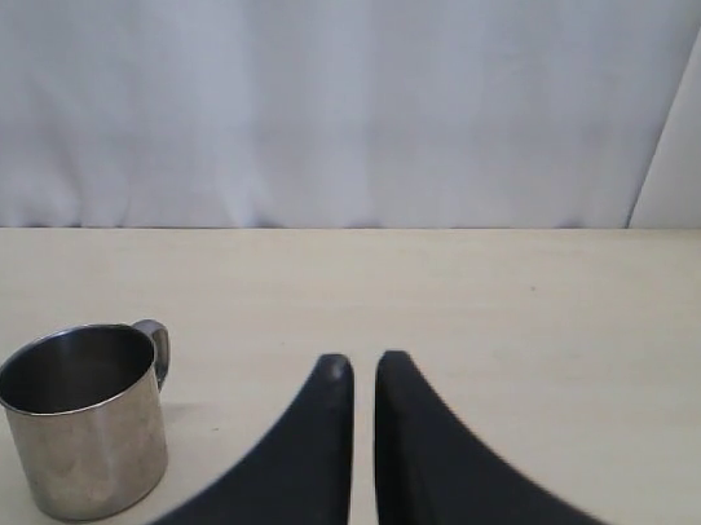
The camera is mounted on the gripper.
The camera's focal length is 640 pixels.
measured depth of point (53, 32): 61.6 cm
point (74, 338)-point (690, 405) closer to camera: point (74, 338)
depth of point (184, 149): 67.7 cm
point (690, 405) → point (20, 70) length: 66.2 cm
